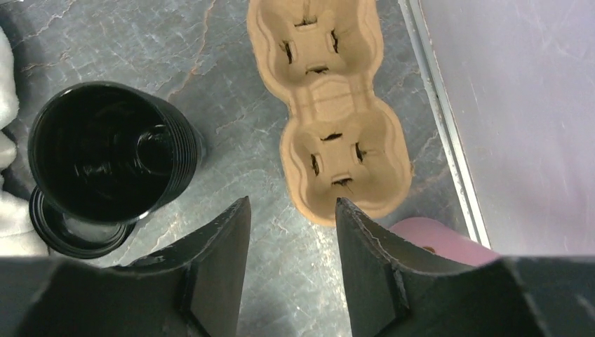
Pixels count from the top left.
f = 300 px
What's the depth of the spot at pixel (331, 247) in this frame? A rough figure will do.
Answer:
About 0.34 metres
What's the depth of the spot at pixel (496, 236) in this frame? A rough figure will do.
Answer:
About 0.39 metres
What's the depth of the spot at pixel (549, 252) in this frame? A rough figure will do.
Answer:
About 0.30 metres
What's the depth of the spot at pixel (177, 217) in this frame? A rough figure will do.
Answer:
About 0.33 metres
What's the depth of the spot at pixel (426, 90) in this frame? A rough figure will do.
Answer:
About 0.33 metres
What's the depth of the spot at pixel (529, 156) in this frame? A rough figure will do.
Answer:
About 0.29 metres
